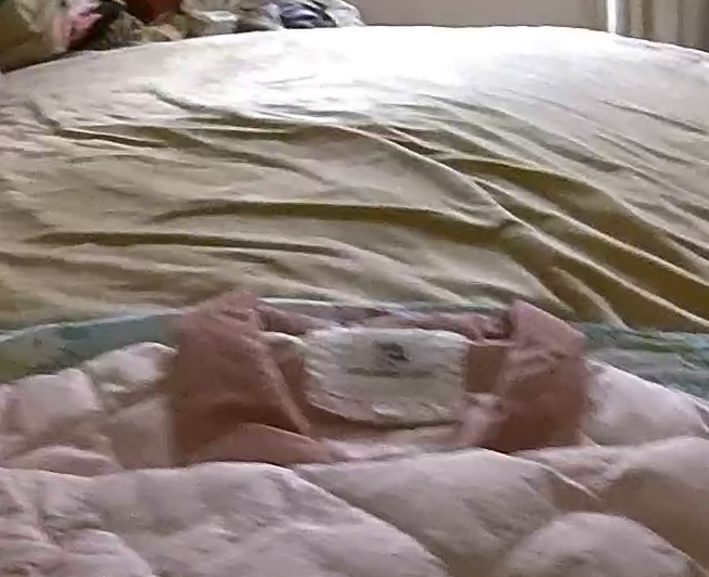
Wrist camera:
The depth of the spot at pixel column 399, row 46 is 1238 mm.
From the lens, the spot at pixel column 84, row 4 is about 1671 mm away.
The range from the camera to the spot at pixel column 240, row 227 is 601 mm.
Looking through the camera, the spot at pixel column 562, row 372 is about 347 mm away.
Checking the spot at pixel column 131, row 371 against the spot at pixel column 644, row 454, the farther from the camera turns out to be the spot at pixel column 131, row 371.
Looking through the camera, the spot at pixel column 191, row 302 is about 496 mm away.
The estimated distance from the spot at pixel column 562, row 372 to the spot at pixel column 644, row 454 is 85 mm.
